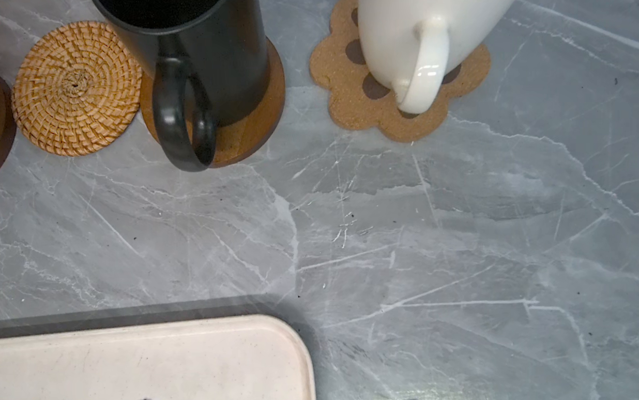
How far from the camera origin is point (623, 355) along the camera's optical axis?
23.1 cm

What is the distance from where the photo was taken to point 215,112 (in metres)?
0.227

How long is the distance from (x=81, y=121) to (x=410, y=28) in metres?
0.240

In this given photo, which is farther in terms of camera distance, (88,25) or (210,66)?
(88,25)

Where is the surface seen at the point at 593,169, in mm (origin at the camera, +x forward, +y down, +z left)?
(258, -18, -184)

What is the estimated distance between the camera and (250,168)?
0.837 feet

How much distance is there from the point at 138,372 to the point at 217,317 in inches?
2.60

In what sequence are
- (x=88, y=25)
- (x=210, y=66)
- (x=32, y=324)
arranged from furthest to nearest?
1. (x=88, y=25)
2. (x=32, y=324)
3. (x=210, y=66)

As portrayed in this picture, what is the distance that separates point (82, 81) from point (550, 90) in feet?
1.153

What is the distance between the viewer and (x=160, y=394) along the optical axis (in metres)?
0.215

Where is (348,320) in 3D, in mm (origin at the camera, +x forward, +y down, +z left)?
(232, 76, -18)

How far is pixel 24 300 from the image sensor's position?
22.9 cm

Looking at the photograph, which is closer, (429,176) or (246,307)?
(246,307)

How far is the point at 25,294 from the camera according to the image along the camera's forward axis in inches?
9.04

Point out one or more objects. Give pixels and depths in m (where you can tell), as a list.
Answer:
- black mug (185, 11)
- tray (297, 350): 0.221 m
- plain brown coaster (260, 119): 0.253 m
- adjoining grey marble table (550, 242): 0.246 m
- rattan coaster (78, 89): 0.261 m
- paw-shaped coaster (346, 76): 0.265 m

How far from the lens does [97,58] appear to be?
0.268 m

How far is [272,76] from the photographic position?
0.259 meters
